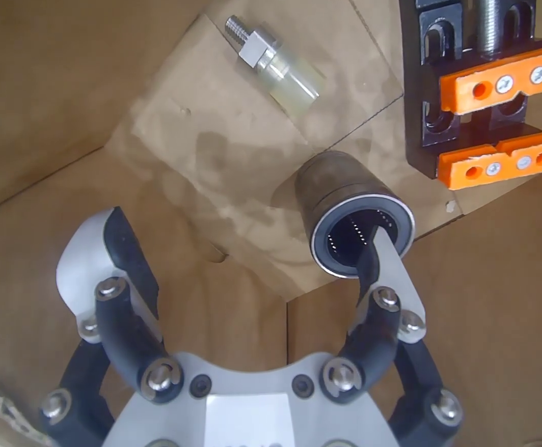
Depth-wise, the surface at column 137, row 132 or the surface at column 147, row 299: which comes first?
surface at column 147, row 299

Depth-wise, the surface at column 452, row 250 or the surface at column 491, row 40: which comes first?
surface at column 491, row 40

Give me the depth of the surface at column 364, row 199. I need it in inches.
4.5

